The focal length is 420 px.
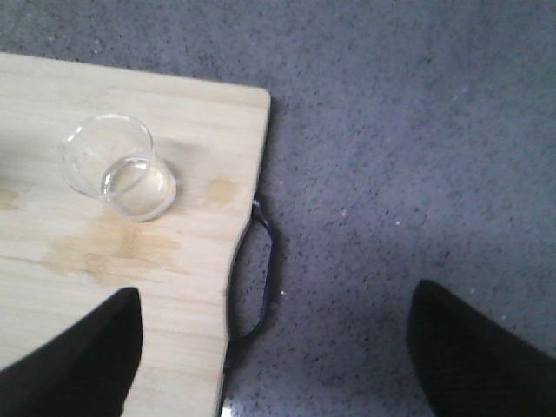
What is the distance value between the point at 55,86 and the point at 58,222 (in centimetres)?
10.3

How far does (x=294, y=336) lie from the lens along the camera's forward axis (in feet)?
0.88

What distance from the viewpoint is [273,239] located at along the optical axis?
280mm

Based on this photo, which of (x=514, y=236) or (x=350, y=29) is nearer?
(x=514, y=236)

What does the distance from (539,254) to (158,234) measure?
0.823ft

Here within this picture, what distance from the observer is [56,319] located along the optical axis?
0.25 meters

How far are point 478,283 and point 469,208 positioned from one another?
0.05 meters

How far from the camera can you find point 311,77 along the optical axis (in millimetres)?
332

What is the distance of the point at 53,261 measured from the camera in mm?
265

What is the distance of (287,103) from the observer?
1.062ft

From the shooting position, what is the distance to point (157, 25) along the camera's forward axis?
0.35m

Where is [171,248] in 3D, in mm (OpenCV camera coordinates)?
(-69, 31, 268)

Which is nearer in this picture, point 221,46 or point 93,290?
point 93,290

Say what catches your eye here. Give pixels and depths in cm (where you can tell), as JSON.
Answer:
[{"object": "beaker", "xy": [117, 165]}, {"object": "grey counter", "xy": [418, 129], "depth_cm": 31.7}]

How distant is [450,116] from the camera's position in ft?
1.05

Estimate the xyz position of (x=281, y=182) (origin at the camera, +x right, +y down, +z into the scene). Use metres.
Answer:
(0.000, -0.012, 0.302)

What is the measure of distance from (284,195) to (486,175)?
0.14 m

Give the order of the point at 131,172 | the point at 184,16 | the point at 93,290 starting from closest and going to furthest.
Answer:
the point at 93,290
the point at 131,172
the point at 184,16
